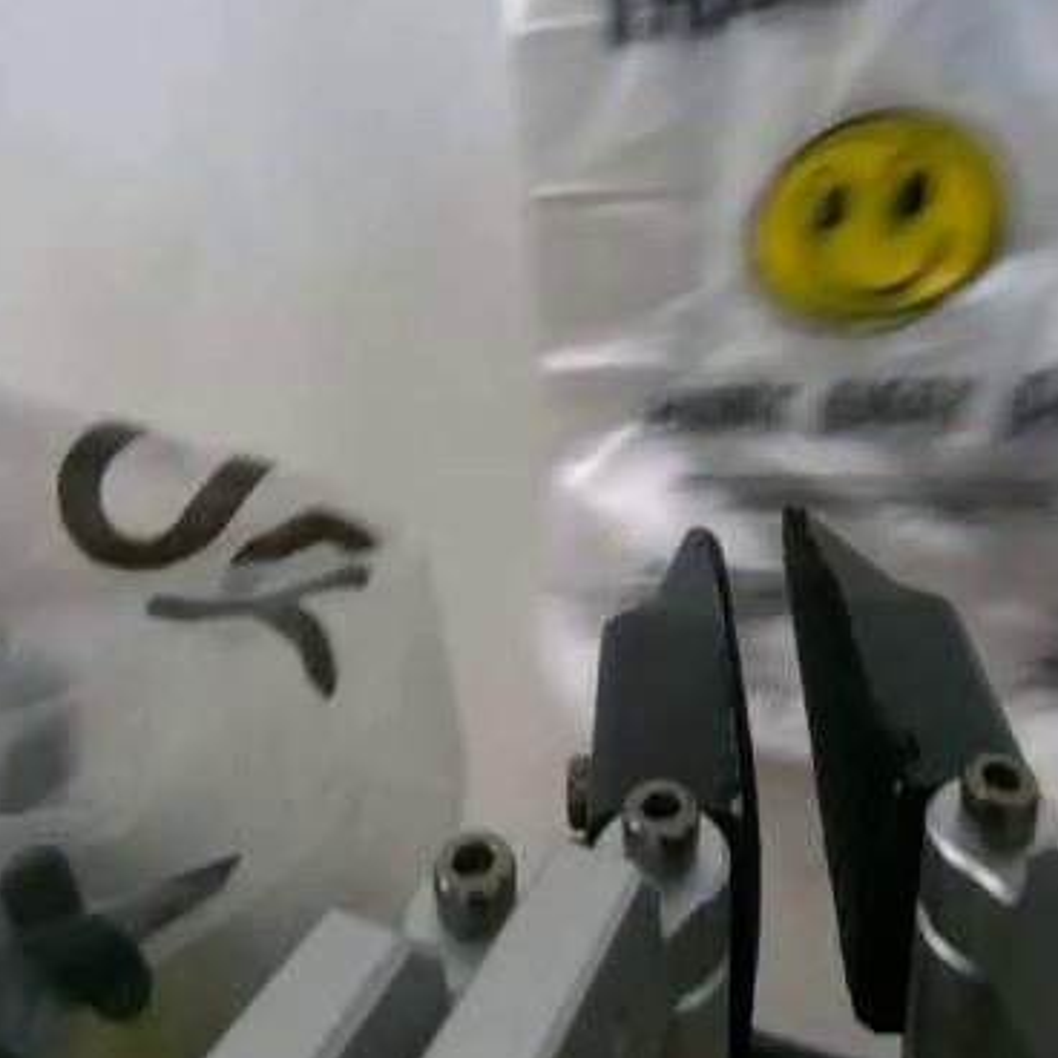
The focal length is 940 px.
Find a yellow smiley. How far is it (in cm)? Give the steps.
Position in the image: (875, 222)
Endpoints: (757, 217), (999, 217)
Apparent span = 999 − 757 = 242 px
Real span ≈ 10.3 cm
Distance from the camera = focal length × real span / apparent span = 940 × 10.3 / 242 = 40.0 cm
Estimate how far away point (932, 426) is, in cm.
37.2
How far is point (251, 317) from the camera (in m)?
0.594
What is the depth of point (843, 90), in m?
0.376
